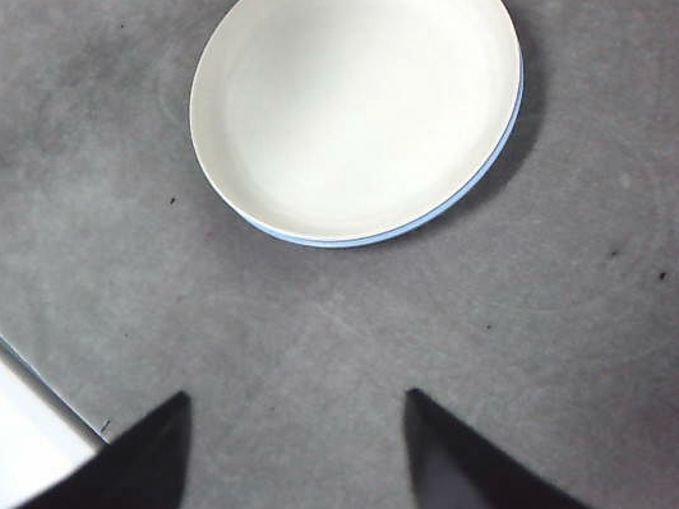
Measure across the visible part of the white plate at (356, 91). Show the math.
Real size ≈ 20.3 cm
Edge pixels: (190, 107), (517, 107)
Size in the image = 517 − 190 = 327 px
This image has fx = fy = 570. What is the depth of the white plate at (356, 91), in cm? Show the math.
Distance = focal length × real size ÷ size in the image = 570 × 20.3 ÷ 327 = 35.4 cm
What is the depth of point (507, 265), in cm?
31.5
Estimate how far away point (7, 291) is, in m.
0.43
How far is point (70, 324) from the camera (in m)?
0.40
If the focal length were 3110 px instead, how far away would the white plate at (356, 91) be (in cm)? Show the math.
Distance = focal length × real size ÷ size in the image = 3110 × 20.3 ÷ 327 = 193.1 cm
